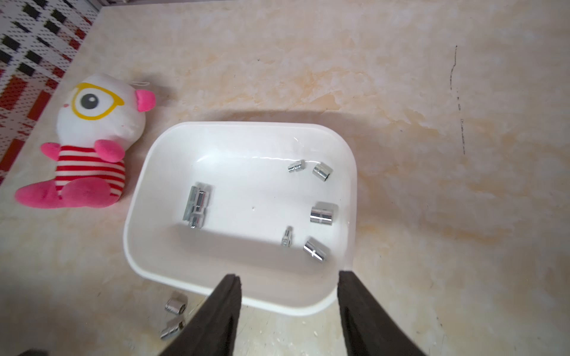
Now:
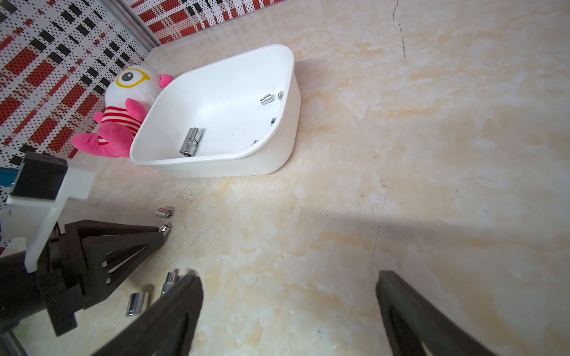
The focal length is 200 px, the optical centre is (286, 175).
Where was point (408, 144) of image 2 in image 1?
[467, 278]
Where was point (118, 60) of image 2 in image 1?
[48, 23]
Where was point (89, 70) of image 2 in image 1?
[5, 41]
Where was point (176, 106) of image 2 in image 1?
[172, 158]
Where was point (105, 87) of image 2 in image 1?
[36, 68]
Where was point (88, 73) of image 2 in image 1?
[3, 45]
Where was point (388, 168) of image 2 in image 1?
[445, 304]
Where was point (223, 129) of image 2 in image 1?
[239, 195]
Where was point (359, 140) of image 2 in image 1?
[413, 258]
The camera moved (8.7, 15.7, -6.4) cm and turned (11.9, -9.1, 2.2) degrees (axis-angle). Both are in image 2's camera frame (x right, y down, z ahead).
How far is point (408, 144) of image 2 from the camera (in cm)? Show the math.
In image 1: (467, 278)
Lens distortion: small, but non-square pixels can throw off triangulation
Depth ~ 21.0 cm
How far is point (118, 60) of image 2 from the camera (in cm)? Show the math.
In image 1: (48, 23)
Lens distortion: small, but non-square pixels can throw off triangulation
Depth ~ 65.6 cm
